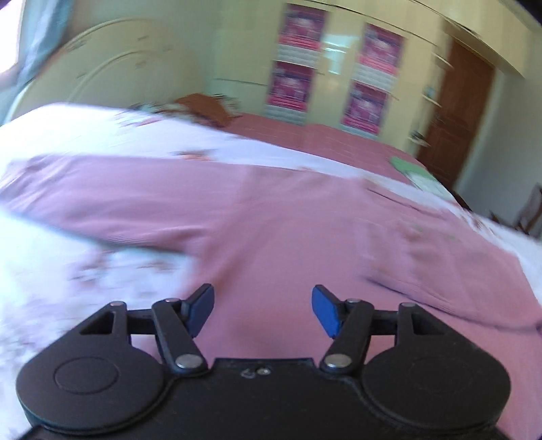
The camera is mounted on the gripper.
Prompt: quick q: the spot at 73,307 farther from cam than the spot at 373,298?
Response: No.

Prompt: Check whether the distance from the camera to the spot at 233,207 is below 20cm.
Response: No.

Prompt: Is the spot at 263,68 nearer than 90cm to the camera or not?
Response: No.

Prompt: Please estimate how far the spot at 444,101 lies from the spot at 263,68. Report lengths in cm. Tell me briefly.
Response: Around 207.7cm.

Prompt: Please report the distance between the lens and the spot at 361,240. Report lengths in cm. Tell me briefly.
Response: It's about 25.7cm away.

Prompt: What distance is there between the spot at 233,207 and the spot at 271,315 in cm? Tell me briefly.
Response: Straight line: 12.9cm.

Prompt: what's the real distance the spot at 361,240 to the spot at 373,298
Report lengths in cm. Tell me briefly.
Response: About 7.8cm apart.

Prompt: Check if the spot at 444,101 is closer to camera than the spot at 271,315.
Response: No.

